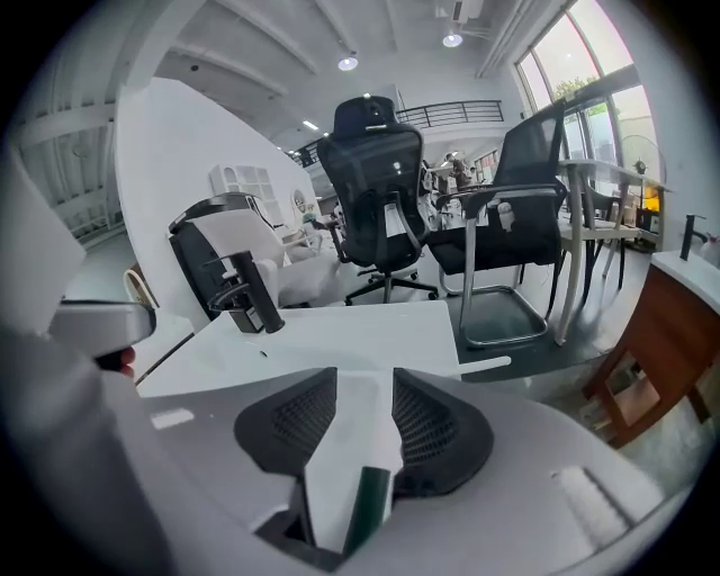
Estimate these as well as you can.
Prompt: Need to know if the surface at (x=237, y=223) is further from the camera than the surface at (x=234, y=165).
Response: No

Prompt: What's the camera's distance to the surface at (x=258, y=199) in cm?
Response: About 111.9 centimeters

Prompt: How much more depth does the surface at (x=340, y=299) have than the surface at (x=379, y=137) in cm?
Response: About 67.8 centimeters

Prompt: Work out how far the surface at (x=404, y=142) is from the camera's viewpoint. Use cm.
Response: About 61.1 centimeters

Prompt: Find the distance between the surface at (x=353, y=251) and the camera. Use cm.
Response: About 86.6 centimeters

